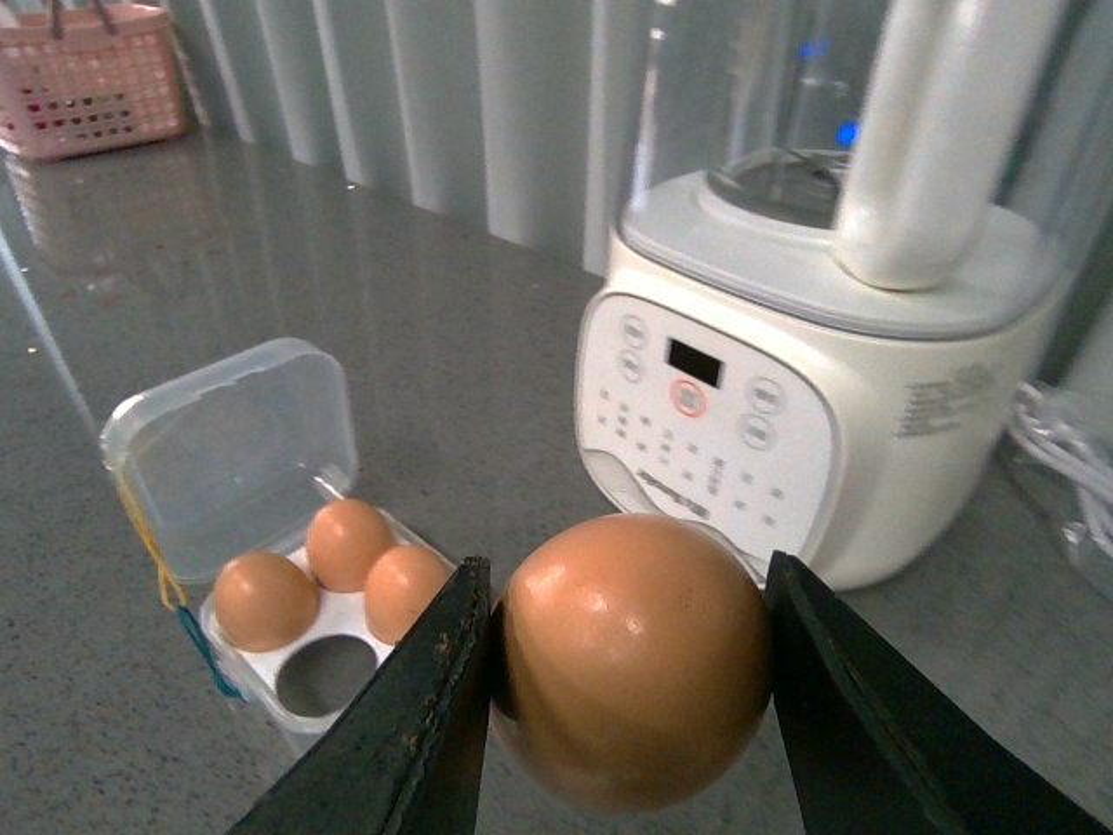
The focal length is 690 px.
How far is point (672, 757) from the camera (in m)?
0.08
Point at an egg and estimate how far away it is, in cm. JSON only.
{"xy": [630, 658], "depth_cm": 8.4}
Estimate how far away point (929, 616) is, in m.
0.36
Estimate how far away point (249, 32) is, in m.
1.00
